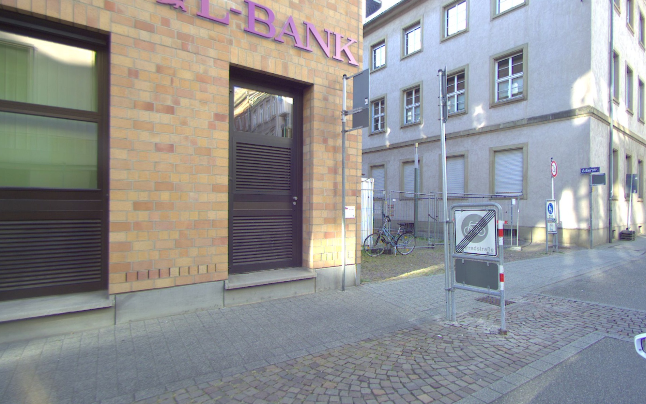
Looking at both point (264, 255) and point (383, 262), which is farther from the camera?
point (383, 262)

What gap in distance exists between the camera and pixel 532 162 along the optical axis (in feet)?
47.5

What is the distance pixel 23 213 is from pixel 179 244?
68.7 inches

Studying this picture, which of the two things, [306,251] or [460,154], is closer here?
[306,251]

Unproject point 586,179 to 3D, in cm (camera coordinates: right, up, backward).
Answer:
(1013, 85, -1282)

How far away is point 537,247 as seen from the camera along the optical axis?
1223 cm

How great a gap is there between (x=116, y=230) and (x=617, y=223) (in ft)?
67.6

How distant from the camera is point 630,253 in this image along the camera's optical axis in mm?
11181

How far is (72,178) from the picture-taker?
4370 millimetres

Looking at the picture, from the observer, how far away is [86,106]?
4.52 meters

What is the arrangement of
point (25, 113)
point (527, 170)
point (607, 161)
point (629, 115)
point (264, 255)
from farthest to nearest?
point (629, 115), point (607, 161), point (527, 170), point (264, 255), point (25, 113)

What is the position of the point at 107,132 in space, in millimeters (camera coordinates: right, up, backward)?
(-2649, 824, -4159)

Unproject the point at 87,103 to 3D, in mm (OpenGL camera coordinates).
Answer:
(-3155, 1263, -4520)

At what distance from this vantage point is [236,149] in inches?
212

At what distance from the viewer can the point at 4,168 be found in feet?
13.3

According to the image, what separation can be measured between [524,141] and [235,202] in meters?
14.1

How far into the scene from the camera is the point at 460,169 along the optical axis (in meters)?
17.4

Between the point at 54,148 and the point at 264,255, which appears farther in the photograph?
the point at 264,255

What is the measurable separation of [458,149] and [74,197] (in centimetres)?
1669

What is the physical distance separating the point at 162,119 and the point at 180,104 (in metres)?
0.33

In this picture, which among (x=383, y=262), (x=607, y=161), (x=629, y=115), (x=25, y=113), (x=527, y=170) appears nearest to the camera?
(x=25, y=113)

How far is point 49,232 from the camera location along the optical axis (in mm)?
4137

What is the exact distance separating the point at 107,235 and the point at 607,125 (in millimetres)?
18535
